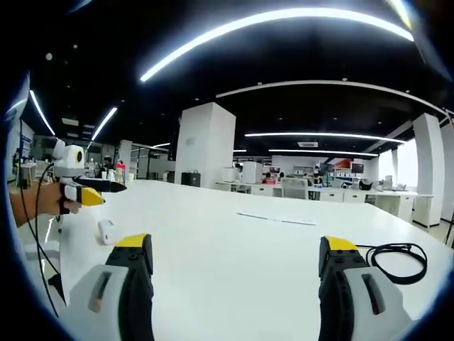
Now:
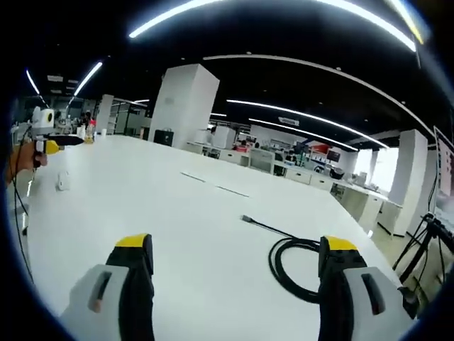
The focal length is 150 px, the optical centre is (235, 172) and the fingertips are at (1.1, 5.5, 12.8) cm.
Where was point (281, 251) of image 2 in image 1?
[374, 258]
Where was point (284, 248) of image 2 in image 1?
[374, 255]
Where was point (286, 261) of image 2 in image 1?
[380, 264]
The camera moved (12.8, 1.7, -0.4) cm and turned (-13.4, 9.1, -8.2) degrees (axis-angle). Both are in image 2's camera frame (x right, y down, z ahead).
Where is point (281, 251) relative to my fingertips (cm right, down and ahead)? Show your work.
In image 1: (374, 258)
Lens distortion: too large to triangulate
Estimated depth ~ 22.0 cm
Right of the camera ~ 7.7 cm
Down from the camera ~ 13.2 cm
Offset = (right, down, depth) - fingertips = (7.7, 13.2, 22.0) - (1.1, 5.5, 12.8) = (6.6, 7.7, 9.2) cm
Between the fingers? no
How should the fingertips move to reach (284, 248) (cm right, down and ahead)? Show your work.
In image 1: (374, 255)
Lens distortion: too large to triangulate
Estimated depth ~ 23.1 cm
Right of the camera ~ 8.7 cm
Down from the camera ~ 13.3 cm
Offset = (right, down, depth) - fingertips = (8.7, 13.3, 23.1) - (1.1, 5.5, 12.8) = (7.6, 7.8, 10.3) cm
Between the fingers? no
